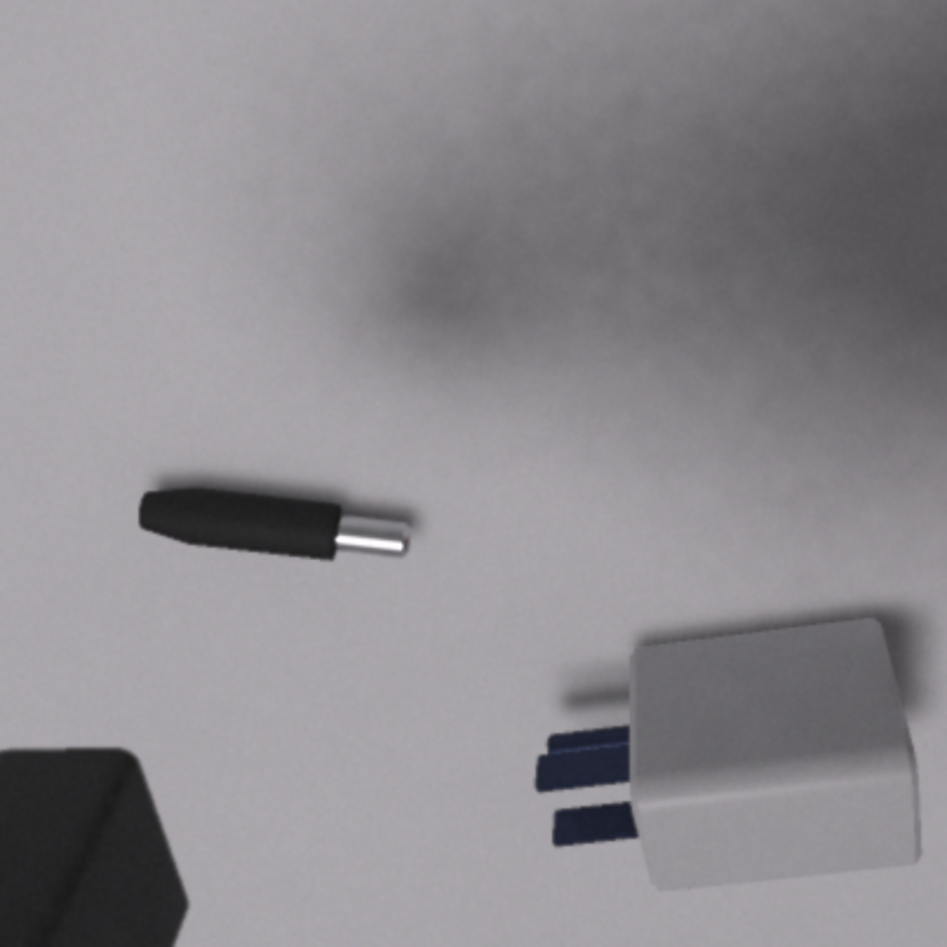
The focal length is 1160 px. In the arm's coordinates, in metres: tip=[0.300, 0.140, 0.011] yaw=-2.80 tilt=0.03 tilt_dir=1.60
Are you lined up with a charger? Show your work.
Charger: pixel (750, 760)
Where the gripper would land: (641, 328)
Error right in the image ≈ 0.014 m
Error up in the image ≈ -0.053 m
Image right, in the arm's axes = (cos(yaw), sin(yaw)) = (cos(-2.80), sin(-2.80)) = (-0.942, -0.335)
Image up, in the arm's axes = (-sin(yaw), cos(yaw)) = (0.335, -0.942)
Move = error right · image right + error up · image up = 0.014 · (-0.942, -0.335) + (-0.053) · (0.335, -0.942) = (-0.031, 0.045) m
Goal = tip + move = (0.300, 0.140) + (-0.031, 0.045) = (0.269, 0.185) m
Distance to move = √((-0.031)² + 0.045²) = 0.055 m
Lined up (within 0.02 m)? 0.055 ≥ 0.02, so no
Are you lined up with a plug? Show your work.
Plug: pixel (269, 525)
Where the gripper would land: (641, 328)
Error right in the image ≈ -0.054 m
Error up in the image ≈ -0.026 m
Image right, in the arm's axes = (cos(yaw), sin(yaw)) = (cos(-2.80), sin(-2.80)) = (-0.942, -0.335)
Image up, in the arm's axes = (-sin(yaw), cos(yaw)) = (0.335, -0.942)
Move = error right · image right + error up · image up = -0.054 · (-0.942, -0.335) + (-0.026) · (0.335, -0.942) = (0.042, 0.043) m
Goal = tip + move = (0.300, 0.140) + (0.042, 0.043) = (0.342, 0.183) m
Distance to move = √(0.042² + 0.043²) = 0.060 m
Lined up (within 0.02 m)? 0.060 ≥ 0.02, so no
